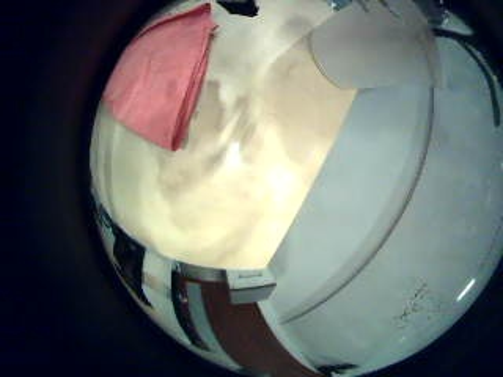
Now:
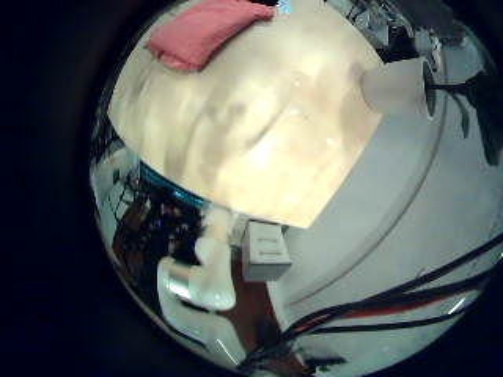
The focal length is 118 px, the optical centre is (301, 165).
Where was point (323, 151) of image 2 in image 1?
[246, 170]
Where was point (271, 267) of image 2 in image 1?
[256, 290]
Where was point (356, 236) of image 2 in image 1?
[341, 253]
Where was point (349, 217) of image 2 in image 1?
[331, 231]
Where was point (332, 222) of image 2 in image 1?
[312, 237]
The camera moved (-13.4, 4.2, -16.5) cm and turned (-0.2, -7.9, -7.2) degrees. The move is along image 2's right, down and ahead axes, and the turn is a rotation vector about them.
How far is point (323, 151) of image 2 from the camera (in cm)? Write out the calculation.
Match in image 1: (246, 170)
Lens distortion: small
With the camera's turn undone = (246, 170) rotated by (0.2, 7.9, 7.2) degrees = (265, 164)
Parallax in x = 265 - 323 = -58 px
Pixels from centre = 265 - 301 = -36 px
Depth = (focal length * move right - pixels from centre * move ahead) / parallax = (118 * (-13.4) - (-36) * (-16.5)) / (-58) = (-1581.2 - 594) / (-58) = -2175.2 / (-58) = 37.5 cm
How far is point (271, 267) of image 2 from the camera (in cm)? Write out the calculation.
Match in image 1: (256, 290)
Lens distortion: too large to triangulate
Estimated depth: about 82.1 cm
